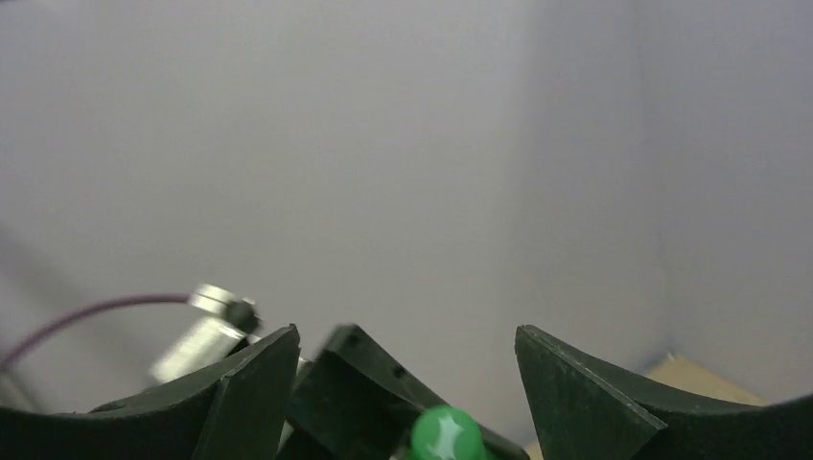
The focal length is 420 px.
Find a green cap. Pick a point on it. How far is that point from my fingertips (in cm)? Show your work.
Where the fingertips would meet: pixel (407, 337), depth ≈ 14.6 cm
Green cap: pixel (447, 436), depth ≈ 17.8 cm
Forward = object depth - fingertip depth = 17.8 - 14.6 = 3.2 cm
Right of the fingertips ≈ 1.7 cm
Down from the fingertips ≈ 5.1 cm
Straight-line distance = sqrt(forward^2 + right^2 + down^2) = sqrt(3.2^2 + 1.7^2 + 5.1^2) = 6.3 cm
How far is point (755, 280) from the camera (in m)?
0.682
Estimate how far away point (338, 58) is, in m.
0.580
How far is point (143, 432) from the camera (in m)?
0.059
